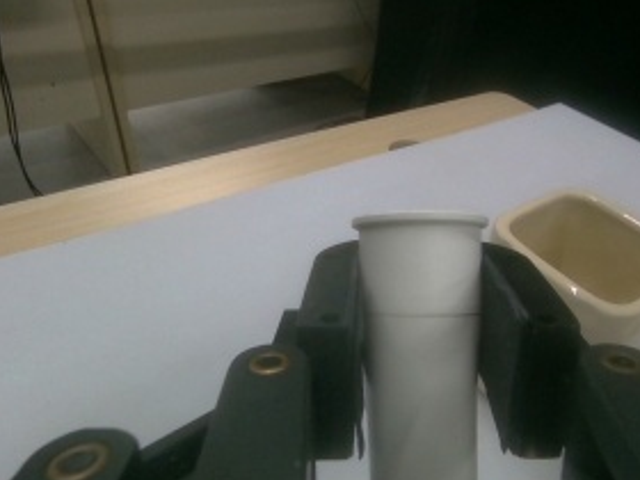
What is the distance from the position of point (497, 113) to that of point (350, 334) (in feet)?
2.142

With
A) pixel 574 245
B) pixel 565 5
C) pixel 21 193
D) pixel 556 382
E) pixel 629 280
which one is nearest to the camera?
pixel 556 382

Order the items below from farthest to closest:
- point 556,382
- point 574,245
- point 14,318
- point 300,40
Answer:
point 300,40
point 14,318
point 574,245
point 556,382

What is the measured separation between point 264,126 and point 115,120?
0.614m

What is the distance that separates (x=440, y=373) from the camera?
0.274 ft

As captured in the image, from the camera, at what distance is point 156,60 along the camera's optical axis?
1.460m

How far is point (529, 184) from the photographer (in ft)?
1.550

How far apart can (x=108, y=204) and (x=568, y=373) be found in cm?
43.9

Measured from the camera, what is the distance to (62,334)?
0.307 m

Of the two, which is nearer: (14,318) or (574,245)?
(574,245)

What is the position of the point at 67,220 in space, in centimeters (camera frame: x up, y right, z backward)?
(1.6, -20.6, -42.7)

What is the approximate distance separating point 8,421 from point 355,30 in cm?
180.1

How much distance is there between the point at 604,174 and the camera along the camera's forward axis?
0.494 meters

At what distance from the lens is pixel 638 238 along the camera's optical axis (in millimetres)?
243

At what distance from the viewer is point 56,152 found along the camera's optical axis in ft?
5.626

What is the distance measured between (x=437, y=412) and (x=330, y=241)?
307mm

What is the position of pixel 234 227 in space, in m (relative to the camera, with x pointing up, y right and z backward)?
(0.010, -0.066, -0.395)

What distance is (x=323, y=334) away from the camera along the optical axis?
7.3cm

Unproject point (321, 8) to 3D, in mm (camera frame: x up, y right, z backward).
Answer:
(778, 7, -1684)

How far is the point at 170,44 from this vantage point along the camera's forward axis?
1.458 metres

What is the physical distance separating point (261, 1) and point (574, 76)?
0.962 m

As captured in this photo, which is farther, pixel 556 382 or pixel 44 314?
pixel 44 314

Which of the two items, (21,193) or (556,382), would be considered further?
(21,193)
